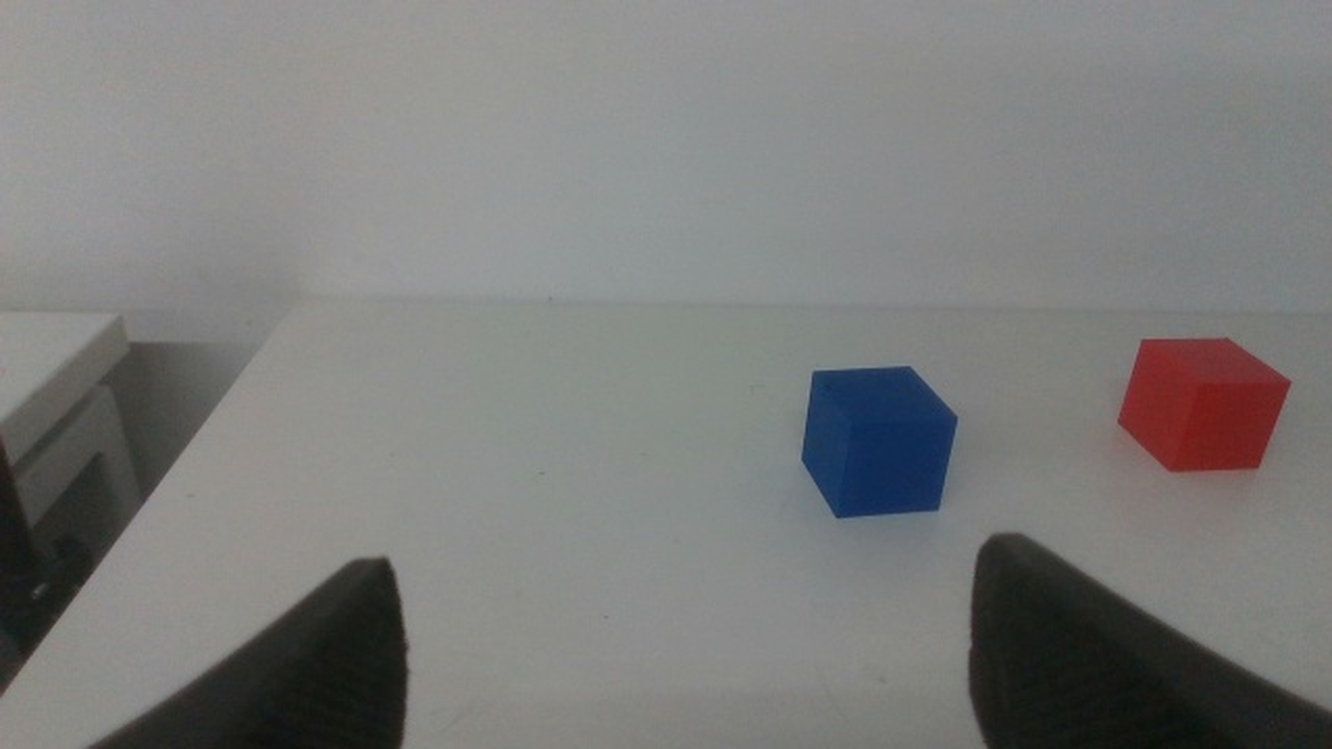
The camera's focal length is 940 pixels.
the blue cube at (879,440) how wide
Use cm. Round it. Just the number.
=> 7
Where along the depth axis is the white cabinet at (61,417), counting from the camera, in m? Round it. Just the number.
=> 0.57
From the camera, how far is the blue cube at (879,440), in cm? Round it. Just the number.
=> 42
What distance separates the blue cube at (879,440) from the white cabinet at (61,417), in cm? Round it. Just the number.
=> 48
